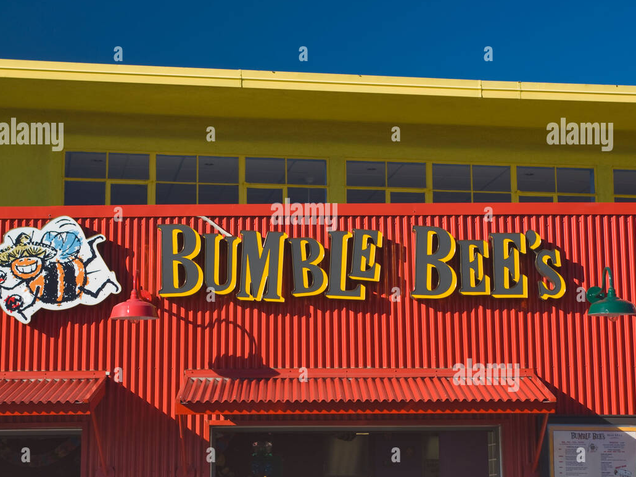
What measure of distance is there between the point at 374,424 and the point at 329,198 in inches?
274

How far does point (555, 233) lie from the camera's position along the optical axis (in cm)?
1341

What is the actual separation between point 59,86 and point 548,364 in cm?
1104

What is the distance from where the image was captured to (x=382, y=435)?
1301 centimetres

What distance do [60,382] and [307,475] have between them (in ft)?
12.9

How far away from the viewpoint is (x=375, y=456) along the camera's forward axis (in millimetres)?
13121

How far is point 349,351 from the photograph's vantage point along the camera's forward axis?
42.6 feet

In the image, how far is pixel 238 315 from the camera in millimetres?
13053

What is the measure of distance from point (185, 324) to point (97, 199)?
6293 mm

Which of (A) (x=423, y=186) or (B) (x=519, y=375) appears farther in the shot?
(A) (x=423, y=186)

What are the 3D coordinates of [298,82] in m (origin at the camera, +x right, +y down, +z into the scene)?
(-0.41, -3.27, 18.05)

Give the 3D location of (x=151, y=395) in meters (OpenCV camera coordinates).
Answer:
(-2.47, 2.33, 12.74)

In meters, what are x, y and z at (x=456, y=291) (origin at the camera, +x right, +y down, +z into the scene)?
(2.13, 0.81, 13.22)

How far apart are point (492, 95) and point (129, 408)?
10357 millimetres

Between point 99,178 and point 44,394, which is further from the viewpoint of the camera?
point 99,178

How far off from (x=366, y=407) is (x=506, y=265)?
3.23 meters

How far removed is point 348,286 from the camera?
43.2 ft

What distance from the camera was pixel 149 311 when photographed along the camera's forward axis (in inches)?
463

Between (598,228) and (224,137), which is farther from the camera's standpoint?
(224,137)

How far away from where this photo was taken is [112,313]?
11.8 m

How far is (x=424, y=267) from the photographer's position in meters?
13.2
